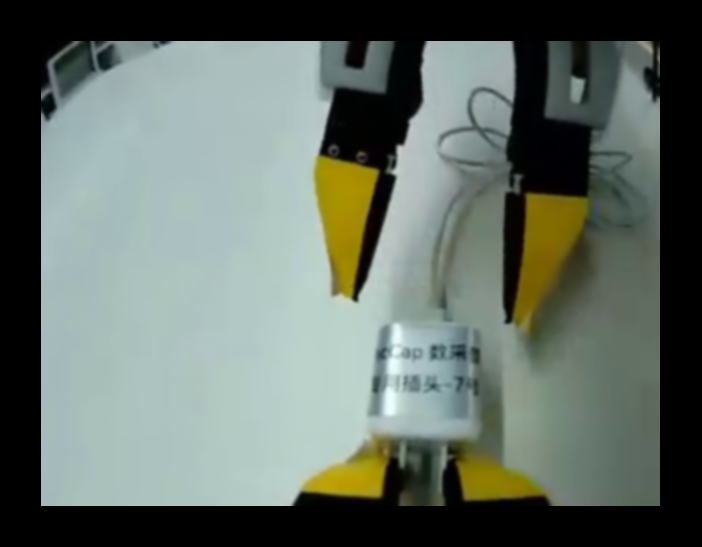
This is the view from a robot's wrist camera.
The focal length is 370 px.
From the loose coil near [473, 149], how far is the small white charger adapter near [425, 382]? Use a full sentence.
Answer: Going straight from the loose coil near [473, 149] to the small white charger adapter near [425, 382] covers 17.6 centimeters.
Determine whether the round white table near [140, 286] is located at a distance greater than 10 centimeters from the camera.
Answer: Yep
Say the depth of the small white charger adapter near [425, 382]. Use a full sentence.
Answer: The small white charger adapter near [425, 382] sits 10.1 centimeters from the camera.
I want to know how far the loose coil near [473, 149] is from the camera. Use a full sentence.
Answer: The camera depth at the loose coil near [473, 149] is 22.4 centimeters.
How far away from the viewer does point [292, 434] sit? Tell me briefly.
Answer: From the lens, point [292, 434] is about 14.1 centimeters away.
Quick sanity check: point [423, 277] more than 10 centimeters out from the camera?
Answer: Yep
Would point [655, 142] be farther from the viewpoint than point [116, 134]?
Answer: Nope
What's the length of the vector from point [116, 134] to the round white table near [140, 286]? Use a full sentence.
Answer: In the real scene, point [116, 134] and the round white table near [140, 286] are separated by 31.9 centimeters, point to point.
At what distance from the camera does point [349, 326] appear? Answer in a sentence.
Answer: The distance from the camera to point [349, 326] comes out to 16.5 centimeters.
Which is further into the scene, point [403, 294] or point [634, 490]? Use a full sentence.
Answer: Comparing point [403, 294] with point [634, 490], the object at greater depth is point [403, 294].
